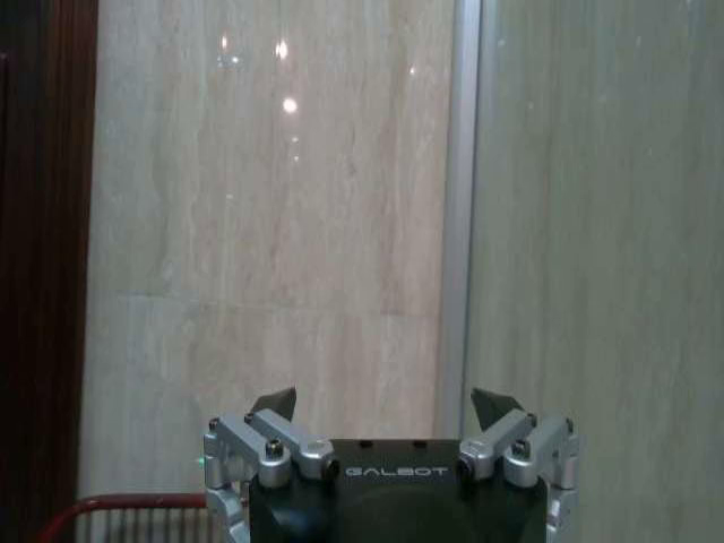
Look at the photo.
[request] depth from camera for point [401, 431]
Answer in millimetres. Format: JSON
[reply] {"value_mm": 541}
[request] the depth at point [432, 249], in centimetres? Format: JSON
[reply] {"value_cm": 54.3}
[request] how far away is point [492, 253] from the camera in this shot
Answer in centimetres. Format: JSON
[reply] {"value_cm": 53.9}
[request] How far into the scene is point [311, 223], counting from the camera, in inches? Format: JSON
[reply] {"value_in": 20.7}
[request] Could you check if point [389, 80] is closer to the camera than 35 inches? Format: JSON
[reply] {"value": true}
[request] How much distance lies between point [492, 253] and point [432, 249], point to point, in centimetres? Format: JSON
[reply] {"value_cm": 8.8}
